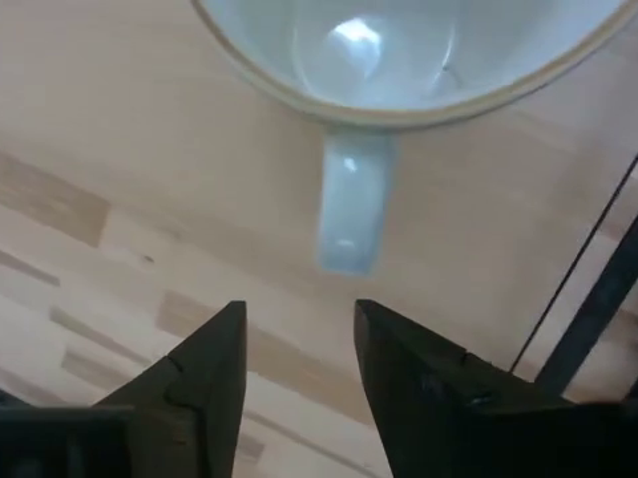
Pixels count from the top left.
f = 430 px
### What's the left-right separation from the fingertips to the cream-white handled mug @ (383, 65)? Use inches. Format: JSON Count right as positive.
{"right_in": 3.1}

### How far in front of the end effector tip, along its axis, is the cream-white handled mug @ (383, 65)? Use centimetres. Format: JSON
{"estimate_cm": 24.4}

